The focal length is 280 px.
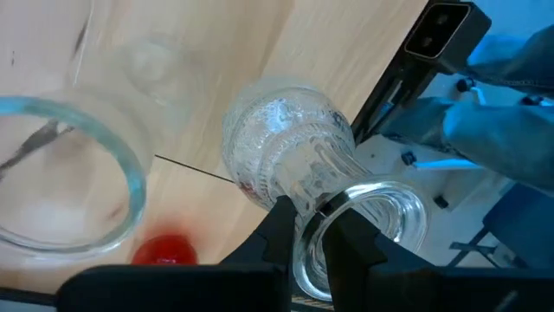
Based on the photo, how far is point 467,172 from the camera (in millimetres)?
1357

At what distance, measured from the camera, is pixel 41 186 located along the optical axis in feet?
0.85

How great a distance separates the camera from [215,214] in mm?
309

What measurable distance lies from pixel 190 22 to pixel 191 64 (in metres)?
0.03

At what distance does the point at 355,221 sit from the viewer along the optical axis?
0.08 meters

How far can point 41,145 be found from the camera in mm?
243

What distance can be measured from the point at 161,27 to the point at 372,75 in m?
0.16

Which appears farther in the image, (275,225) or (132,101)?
(132,101)

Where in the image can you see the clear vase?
(293, 165)

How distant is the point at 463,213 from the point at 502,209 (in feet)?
2.19

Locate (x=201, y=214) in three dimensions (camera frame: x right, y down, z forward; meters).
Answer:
(-0.085, 0.061, 0.306)

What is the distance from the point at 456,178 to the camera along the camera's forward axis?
1.36 metres

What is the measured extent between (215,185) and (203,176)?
0.051 ft

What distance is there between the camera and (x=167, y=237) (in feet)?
1.00

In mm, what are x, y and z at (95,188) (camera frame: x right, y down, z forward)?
(-179, 29, 271)

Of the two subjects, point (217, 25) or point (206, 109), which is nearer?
point (217, 25)

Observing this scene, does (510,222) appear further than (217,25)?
Yes

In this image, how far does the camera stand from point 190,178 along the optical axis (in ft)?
0.93
